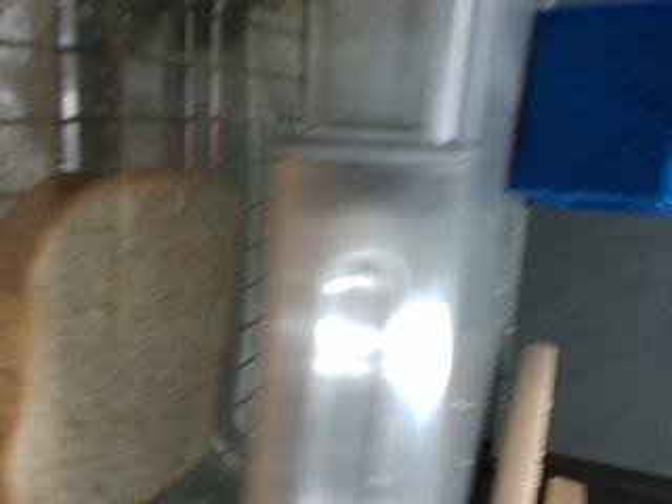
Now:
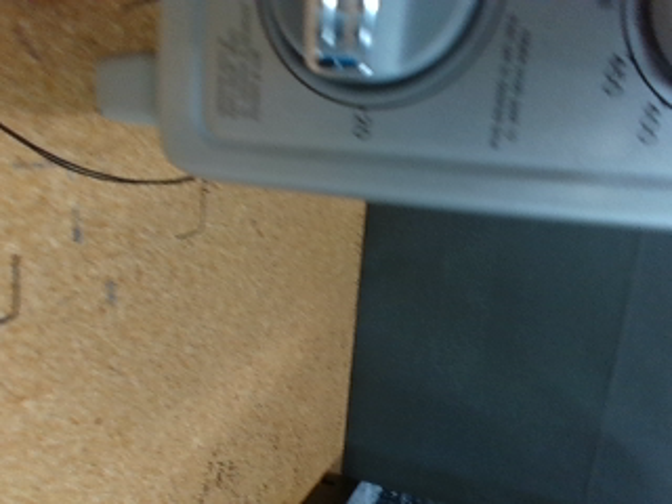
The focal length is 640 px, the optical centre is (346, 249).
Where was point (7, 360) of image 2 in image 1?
out of view
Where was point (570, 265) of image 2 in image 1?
out of view
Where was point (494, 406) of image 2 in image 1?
out of view
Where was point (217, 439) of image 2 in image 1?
out of view
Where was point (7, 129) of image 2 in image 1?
out of view
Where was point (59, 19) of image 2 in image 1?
out of view
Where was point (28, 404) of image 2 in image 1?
out of view
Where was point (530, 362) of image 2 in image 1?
out of view
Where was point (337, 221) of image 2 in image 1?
out of view
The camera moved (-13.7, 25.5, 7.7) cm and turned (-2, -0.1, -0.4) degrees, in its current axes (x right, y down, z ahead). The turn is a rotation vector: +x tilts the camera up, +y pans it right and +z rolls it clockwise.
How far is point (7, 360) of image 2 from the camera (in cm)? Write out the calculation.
Match in image 1: out of view, so can't triangulate
Estimated depth ≈ 19.5 cm
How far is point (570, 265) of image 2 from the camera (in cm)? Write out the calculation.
Match in image 1: out of view, so can't triangulate
Estimated depth ≈ 44.1 cm
